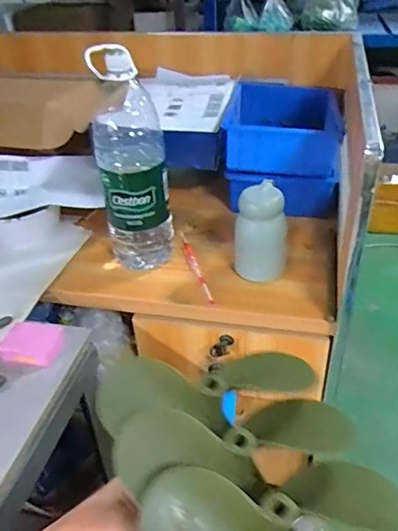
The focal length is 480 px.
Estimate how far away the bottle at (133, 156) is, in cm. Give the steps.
Edges: (115, 44), (144, 270)
True size ~ 34.3 cm
Size in the image = sqrt((144 - 115)**2 + (270 - 44)**2) = 228 px
Distance from the camera = focal length * true size / size in the image = 480 * 34.3 / 228 = 72.2 cm
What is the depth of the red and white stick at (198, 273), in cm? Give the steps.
Edges: (180, 233), (211, 304)
True size ~ 12.4 cm
Size in the image = sqrt((211 - 180)**2 + (304 - 233)**2) = 77 px
Distance from the camera = focal length * true size / size in the image = 480 * 12.4 / 77 = 77.3 cm
